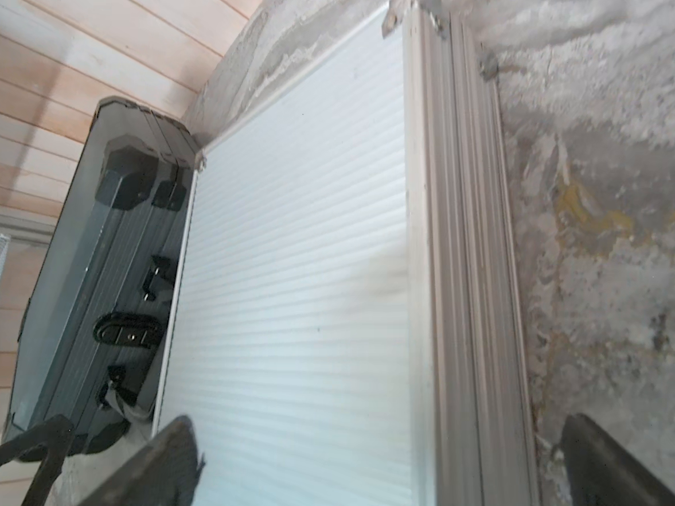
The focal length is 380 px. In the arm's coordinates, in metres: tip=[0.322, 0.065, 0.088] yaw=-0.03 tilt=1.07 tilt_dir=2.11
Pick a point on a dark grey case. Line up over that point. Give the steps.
Dark grey case: pixel (101, 299)
Going straight down, the gripper lands at: (428, 432)
Offset right in the picture ≈ -0.359 m
Offset up in the picture ≈ 0.074 m
Picture right, in the arm's axes = (cos(yaw), sin(yaw)) = (cos(-0.03), sin(-0.03)) = (1.000, -0.030)
Picture up, in the arm's axes = (-sin(yaw), cos(yaw)) = (0.030, 1.000)
Move = offset right * picture right + offset up * picture up = -0.359 * (1.000, -0.030) + 0.074 * (0.030, 1.000) = (-0.357, 0.085) m
Goal = tip + move = (0.322, 0.065) + (-0.357, 0.085) = (-0.035, 0.150) m
Length of the move = sqrt((-0.357)^2 + 0.085^2) = 0.367 m
Lined up already (within 0.02 m)? 0.367 >= 0.02, so no
